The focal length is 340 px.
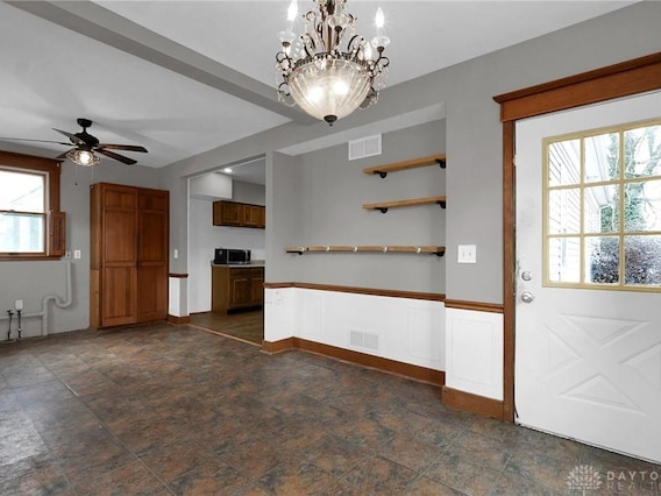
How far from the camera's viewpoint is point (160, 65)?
261 cm

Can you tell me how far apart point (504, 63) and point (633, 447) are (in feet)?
8.65

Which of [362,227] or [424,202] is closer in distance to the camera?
[424,202]

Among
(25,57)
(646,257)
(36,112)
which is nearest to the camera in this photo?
(646,257)

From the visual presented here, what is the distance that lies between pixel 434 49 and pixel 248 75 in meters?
1.53

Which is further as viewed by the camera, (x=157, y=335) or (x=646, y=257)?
(x=157, y=335)

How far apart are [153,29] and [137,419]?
2745 mm

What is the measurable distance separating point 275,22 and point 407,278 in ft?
7.89

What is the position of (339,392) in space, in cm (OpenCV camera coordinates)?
(7, 125, 296)

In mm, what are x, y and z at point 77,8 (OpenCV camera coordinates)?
(-1472, -1390, 1956)

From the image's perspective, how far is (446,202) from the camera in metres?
2.86

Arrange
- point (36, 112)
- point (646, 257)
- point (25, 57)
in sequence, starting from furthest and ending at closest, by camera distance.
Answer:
1. point (36, 112)
2. point (25, 57)
3. point (646, 257)

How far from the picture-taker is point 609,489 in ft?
5.89

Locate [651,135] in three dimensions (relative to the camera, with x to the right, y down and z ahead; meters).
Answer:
(1.89, -0.66, 2.05)

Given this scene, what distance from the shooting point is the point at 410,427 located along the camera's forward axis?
2.37 meters

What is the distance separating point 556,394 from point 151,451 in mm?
2631

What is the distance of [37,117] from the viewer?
372 cm

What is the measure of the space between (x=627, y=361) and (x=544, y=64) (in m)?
1.99

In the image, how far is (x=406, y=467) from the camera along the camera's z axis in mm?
1936

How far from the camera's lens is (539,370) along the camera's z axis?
239 centimetres

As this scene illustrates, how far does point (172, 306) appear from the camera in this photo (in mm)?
5815

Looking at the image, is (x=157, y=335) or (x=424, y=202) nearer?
(x=424, y=202)

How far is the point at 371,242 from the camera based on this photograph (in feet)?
12.0
